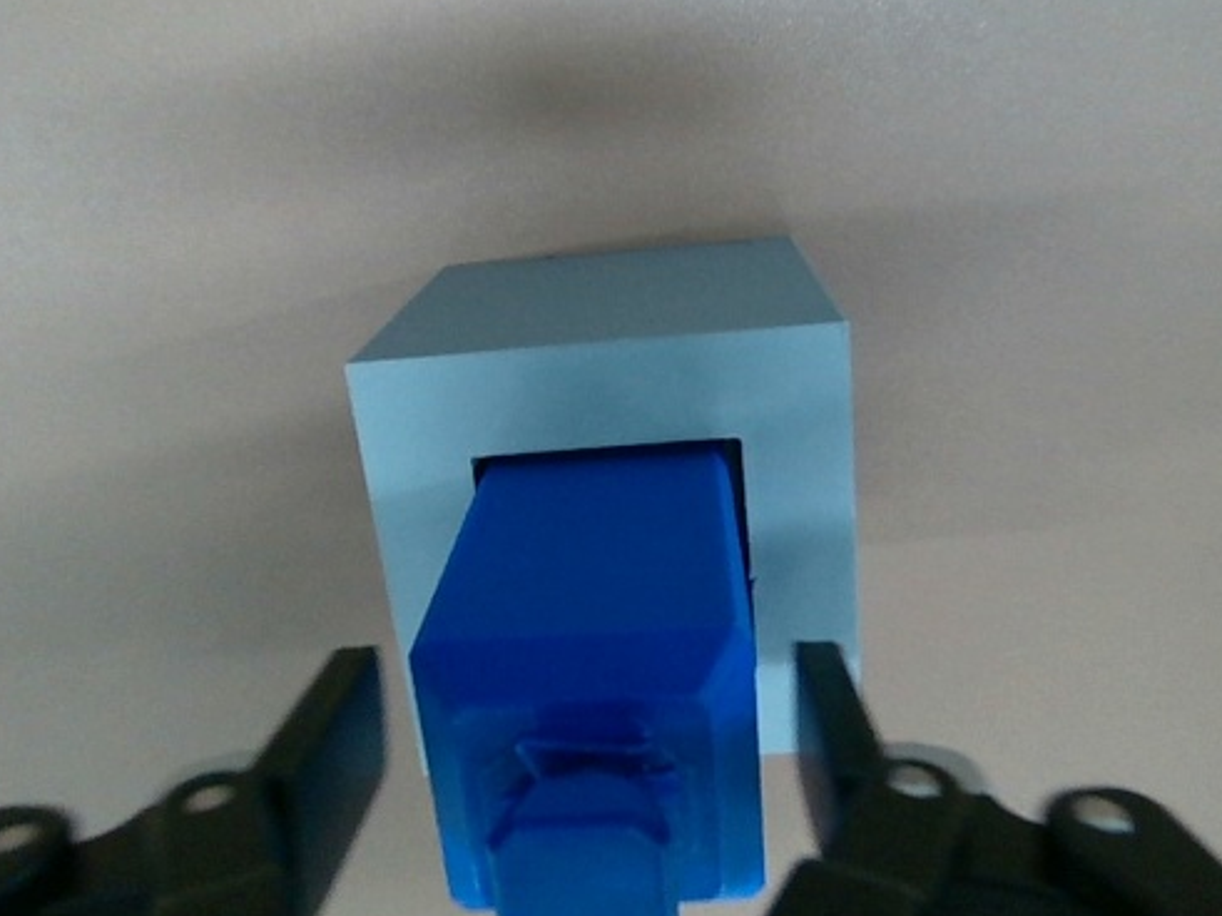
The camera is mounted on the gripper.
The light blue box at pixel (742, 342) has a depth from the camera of 7 inches.
